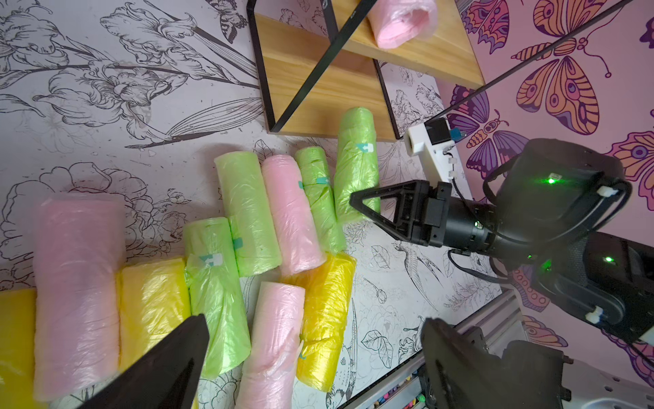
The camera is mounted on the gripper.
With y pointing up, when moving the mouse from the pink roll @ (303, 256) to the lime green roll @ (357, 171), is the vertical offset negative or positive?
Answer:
positive
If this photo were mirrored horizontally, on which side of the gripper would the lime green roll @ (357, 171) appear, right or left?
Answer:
left
